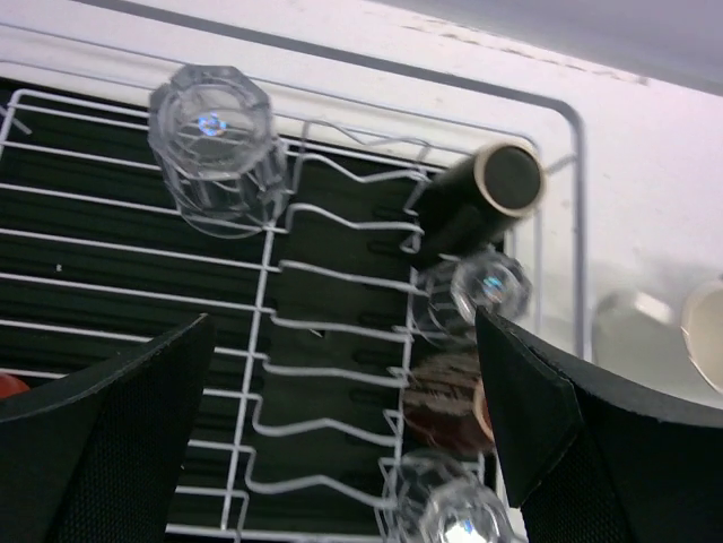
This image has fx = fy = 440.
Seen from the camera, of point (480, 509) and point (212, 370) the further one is point (212, 370).
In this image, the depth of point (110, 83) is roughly 369 mm.
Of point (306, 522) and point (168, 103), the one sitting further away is point (306, 522).
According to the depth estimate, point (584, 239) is 263 mm from the camera.
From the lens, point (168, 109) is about 231 mm away.
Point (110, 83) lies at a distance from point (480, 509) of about 423 mm.
